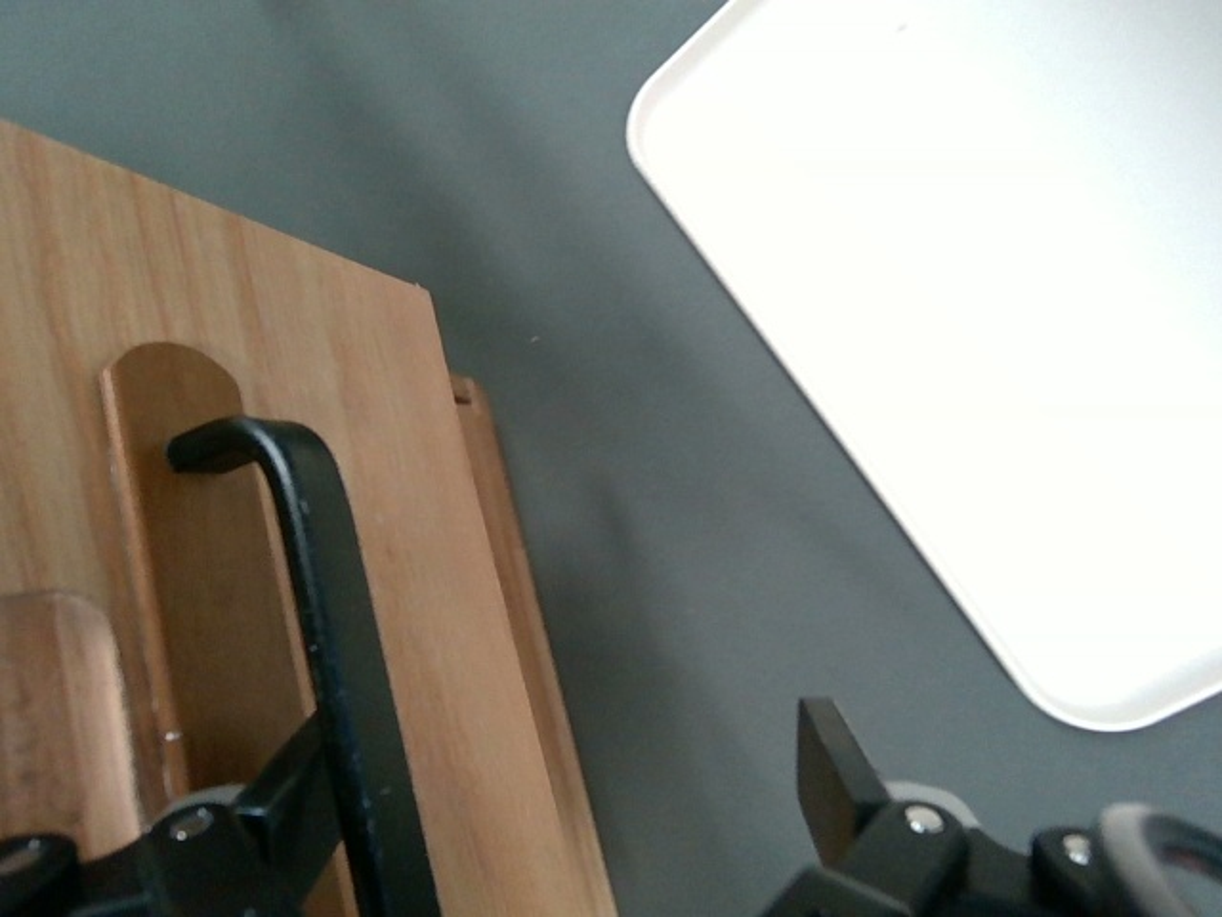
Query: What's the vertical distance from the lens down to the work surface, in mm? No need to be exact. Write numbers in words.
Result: Three hundred seventy-six millimetres.
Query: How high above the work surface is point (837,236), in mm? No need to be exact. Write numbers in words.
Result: Zero millimetres.
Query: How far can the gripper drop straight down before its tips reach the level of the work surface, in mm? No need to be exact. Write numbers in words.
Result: Two hundred thirty-eight millimetres.
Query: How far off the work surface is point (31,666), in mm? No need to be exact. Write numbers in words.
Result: Two hundred ninety-seven millimetres.
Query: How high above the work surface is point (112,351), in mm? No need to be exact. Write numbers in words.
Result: Two hundred seventy-one millimetres.
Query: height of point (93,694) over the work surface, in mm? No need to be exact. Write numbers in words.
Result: Two hundred ninety-one millimetres.
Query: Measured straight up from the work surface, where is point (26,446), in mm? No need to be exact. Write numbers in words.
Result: Two hundred ninety-one millimetres.
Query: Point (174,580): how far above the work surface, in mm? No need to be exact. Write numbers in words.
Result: Two hundred seventy-five millimetres.
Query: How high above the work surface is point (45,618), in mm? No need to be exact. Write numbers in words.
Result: Two hundred ninety-four millimetres.
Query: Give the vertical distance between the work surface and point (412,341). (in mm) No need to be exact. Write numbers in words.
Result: One hundred sixty-three millimetres.
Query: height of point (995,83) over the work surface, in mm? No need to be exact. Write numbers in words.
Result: Zero millimetres.
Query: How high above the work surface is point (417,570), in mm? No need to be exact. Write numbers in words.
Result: One hundred ninety-three millimetres.
